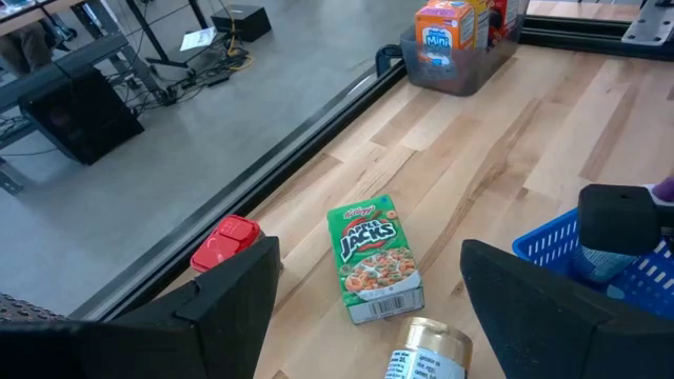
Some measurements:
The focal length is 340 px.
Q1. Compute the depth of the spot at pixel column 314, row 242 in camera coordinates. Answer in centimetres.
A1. 42.0 centimetres.

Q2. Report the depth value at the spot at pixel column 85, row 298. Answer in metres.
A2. 1.700 metres.

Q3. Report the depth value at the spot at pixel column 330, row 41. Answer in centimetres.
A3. 311.2 centimetres.

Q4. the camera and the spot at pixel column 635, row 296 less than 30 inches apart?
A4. Yes.

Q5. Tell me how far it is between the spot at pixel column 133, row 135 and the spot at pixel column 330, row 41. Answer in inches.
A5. 73.1 inches.

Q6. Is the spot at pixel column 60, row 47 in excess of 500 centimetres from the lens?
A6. No.

